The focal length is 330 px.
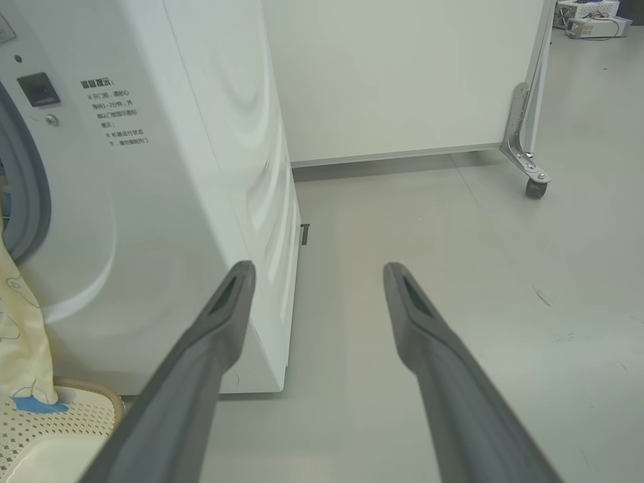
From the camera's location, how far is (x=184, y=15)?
0.835 ft

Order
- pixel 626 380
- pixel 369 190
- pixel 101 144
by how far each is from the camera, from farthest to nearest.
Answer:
pixel 369 190, pixel 626 380, pixel 101 144

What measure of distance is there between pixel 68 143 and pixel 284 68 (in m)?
0.695

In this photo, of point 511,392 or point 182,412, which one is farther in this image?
point 511,392

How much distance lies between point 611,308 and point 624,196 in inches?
16.38

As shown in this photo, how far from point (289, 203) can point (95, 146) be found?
0.490 m

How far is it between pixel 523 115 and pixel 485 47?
221mm

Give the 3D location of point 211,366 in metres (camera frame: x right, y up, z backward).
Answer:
(-0.026, -0.028, -0.072)

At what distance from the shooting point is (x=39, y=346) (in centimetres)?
35.4

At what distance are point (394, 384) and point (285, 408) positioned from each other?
0.575ft

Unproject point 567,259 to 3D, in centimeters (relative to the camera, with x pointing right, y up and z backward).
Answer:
(49.6, -3.7, -68.6)

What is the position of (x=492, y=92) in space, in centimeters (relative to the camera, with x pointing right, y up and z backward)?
(43.0, 38.1, -88.7)

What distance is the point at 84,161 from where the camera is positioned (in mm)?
255

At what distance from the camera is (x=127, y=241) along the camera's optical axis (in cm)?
28.3

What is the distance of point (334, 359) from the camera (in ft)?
1.814

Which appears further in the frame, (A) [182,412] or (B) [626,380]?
(B) [626,380]

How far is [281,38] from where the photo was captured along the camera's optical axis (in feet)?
2.626

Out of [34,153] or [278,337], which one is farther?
[278,337]

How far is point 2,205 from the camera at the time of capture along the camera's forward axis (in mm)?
312

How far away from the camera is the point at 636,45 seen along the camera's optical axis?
82.59 inches

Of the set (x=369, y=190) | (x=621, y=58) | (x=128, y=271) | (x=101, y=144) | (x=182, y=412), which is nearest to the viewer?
(x=182, y=412)

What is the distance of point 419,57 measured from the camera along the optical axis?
0.835m

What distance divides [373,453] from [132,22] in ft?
1.682
